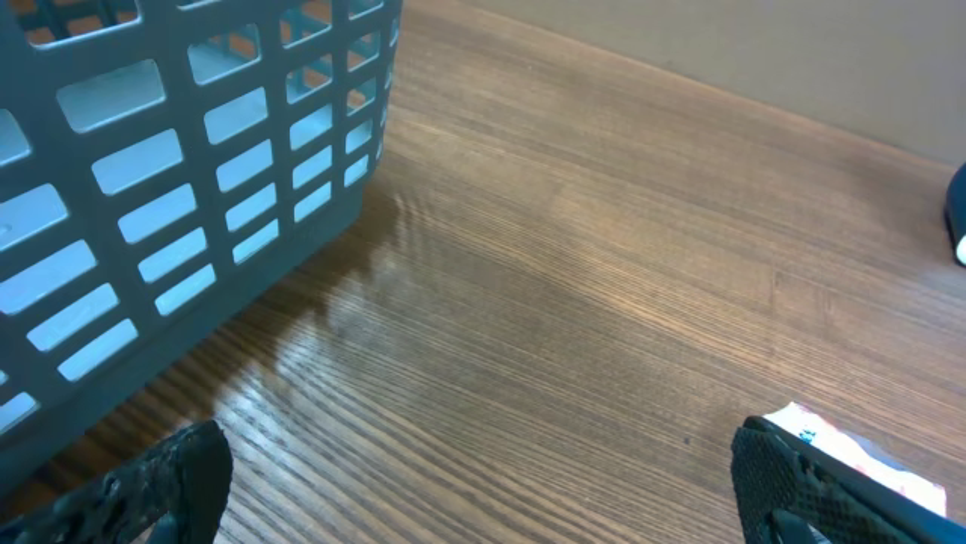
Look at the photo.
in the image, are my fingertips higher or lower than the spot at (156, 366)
In the image, the fingertips appear lower than the spot at (156, 366).
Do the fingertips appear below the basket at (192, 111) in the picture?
Yes.
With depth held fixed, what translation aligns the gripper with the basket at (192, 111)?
Approximately 9.1 cm to the left and 5.1 cm up.
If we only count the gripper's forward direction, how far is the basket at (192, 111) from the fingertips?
Roughly 8.8 cm ahead of the tips.
